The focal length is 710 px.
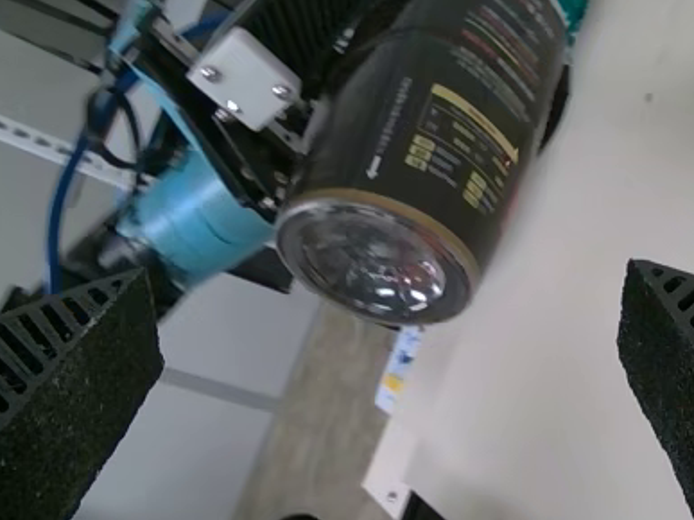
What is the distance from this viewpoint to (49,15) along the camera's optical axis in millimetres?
1352

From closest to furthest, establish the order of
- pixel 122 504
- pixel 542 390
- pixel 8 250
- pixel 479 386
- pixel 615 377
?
pixel 615 377, pixel 542 390, pixel 479 386, pixel 8 250, pixel 122 504

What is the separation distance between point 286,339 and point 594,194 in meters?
2.343

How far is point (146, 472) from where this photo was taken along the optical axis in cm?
276.6

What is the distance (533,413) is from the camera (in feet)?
1.754

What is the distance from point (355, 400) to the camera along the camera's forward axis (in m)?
2.373

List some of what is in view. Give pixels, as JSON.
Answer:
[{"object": "bottle", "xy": [443, 115]}]

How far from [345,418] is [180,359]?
714 millimetres

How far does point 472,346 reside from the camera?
638 millimetres

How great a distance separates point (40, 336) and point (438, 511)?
0.547 m

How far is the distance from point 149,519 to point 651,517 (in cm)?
272.5

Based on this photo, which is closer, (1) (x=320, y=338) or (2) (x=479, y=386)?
(2) (x=479, y=386)

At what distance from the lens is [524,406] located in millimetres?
546

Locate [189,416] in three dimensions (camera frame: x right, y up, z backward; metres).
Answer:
(-0.601, -0.607, -2.778)

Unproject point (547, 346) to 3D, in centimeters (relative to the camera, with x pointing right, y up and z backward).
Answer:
(16.1, -7.0, -54.7)

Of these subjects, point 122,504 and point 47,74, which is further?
point 122,504

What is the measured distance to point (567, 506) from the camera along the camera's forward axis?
46.9cm

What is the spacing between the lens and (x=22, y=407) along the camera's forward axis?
0.086m
